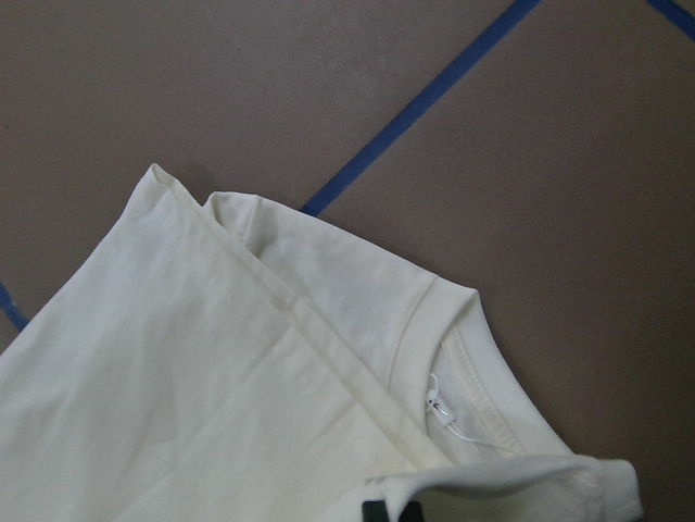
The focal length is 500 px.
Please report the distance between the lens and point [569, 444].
I'd estimate 25.3 centimetres.
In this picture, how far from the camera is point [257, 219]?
It's about 28.4 centimetres away.
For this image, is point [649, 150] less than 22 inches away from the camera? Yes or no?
yes
